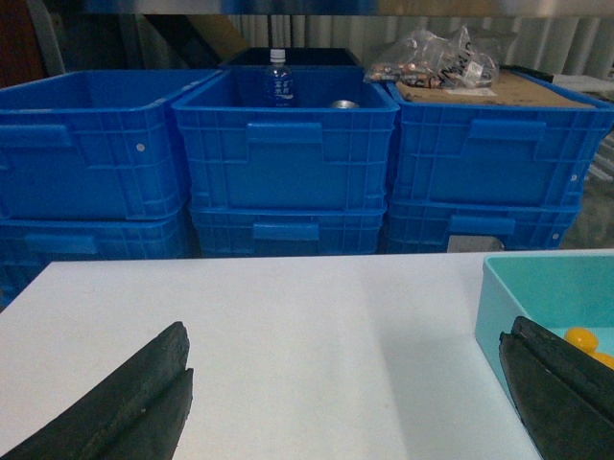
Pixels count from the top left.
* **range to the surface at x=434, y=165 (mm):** 613
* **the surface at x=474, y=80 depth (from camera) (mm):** 748
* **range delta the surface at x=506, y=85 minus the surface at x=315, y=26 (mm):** -1136
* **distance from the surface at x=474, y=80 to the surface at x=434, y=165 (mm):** 264
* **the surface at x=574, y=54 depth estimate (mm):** 2003
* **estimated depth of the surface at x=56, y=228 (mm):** 579
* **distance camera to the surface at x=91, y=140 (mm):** 509
